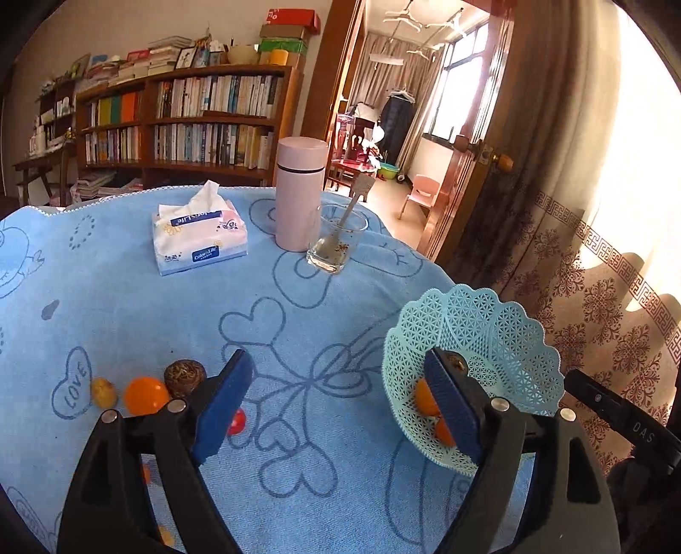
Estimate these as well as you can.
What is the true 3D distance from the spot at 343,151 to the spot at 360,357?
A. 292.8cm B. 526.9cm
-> A
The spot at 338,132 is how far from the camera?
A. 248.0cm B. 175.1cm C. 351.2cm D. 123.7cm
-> A
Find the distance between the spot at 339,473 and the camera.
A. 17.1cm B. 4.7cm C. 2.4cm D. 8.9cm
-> A
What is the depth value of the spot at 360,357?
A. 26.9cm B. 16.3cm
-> A
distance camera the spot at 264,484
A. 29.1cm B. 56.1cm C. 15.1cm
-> C
